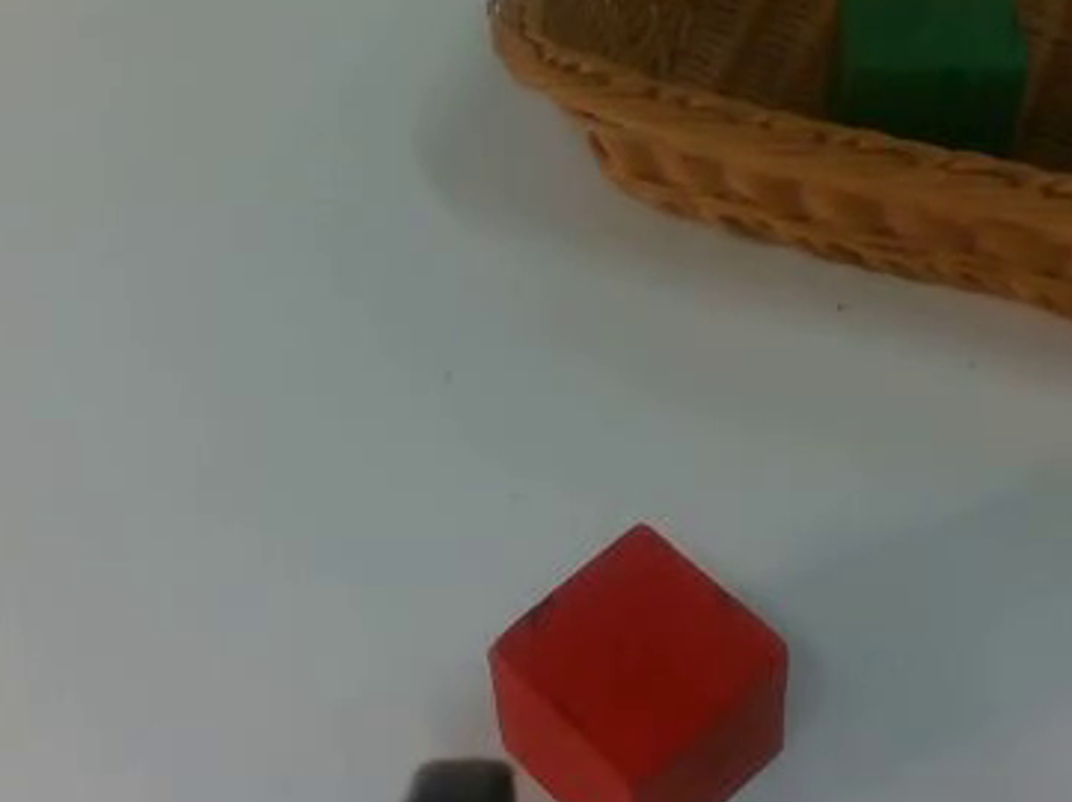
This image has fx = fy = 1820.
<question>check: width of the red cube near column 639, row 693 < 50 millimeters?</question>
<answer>no</answer>
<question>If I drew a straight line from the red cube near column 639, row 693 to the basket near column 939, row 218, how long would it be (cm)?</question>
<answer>Estimated: 17.5 centimeters.</answer>
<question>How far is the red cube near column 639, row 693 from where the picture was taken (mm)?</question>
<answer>The camera is 397 millimeters from the red cube near column 639, row 693.</answer>
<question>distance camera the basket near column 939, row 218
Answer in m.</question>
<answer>Approximately 0.499 meters.</answer>
